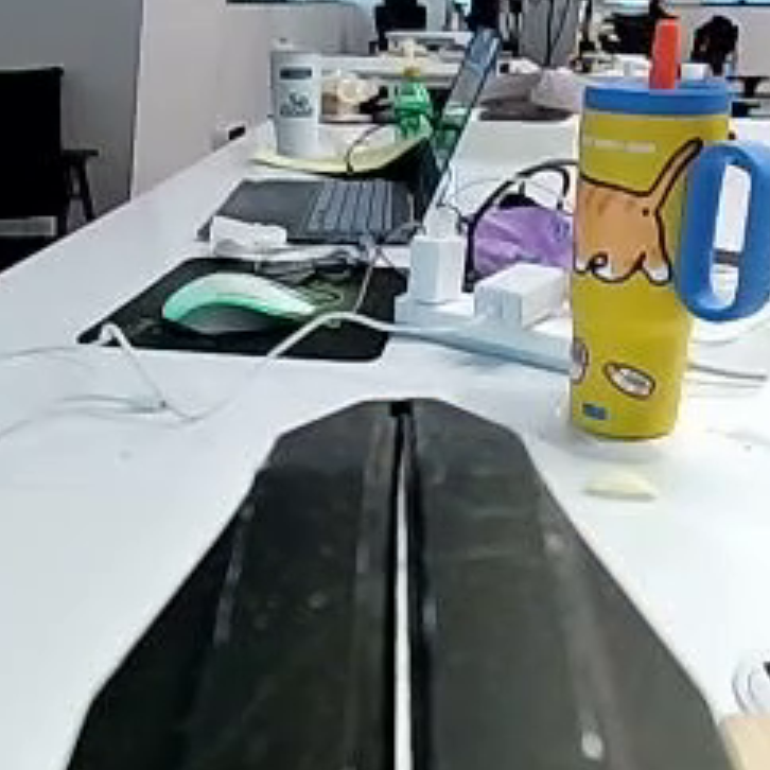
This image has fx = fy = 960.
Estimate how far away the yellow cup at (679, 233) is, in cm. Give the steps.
Real span ~ 20.7 cm
Edges: (668, 431), (688, 85)
Apparent span = sqrt((688 - 668)**2 + (431 - 85)**2) = 347 px
Distance = focal length * real span / apparent span = 960 * 20.7 / 347 = 57.3 cm
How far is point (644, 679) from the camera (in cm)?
6.2
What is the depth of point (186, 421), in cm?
60.5
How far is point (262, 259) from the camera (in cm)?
95.1
